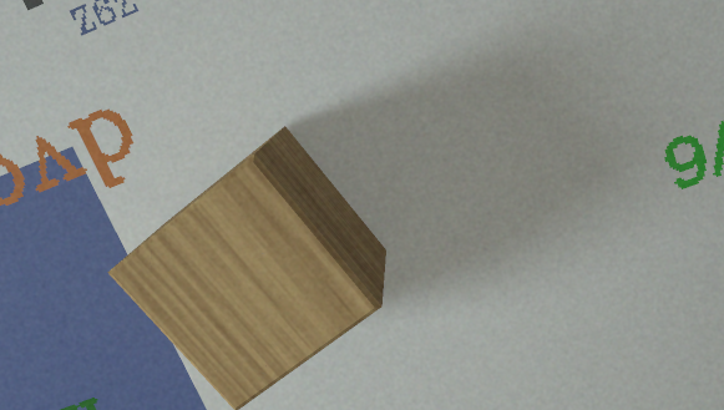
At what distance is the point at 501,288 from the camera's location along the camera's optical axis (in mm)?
222

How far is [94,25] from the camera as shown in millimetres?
210

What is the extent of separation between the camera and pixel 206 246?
174mm

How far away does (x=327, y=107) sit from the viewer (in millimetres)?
212

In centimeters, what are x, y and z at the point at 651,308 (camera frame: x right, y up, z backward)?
(8.8, -3.2, -22.1)

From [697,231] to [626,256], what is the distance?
0.071ft

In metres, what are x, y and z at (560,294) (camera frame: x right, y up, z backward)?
(0.061, -0.027, -0.222)

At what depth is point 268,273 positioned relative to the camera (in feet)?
0.573

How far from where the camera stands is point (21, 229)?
0.742ft

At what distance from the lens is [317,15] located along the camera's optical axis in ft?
0.675

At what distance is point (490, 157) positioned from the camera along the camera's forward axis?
21.3 cm
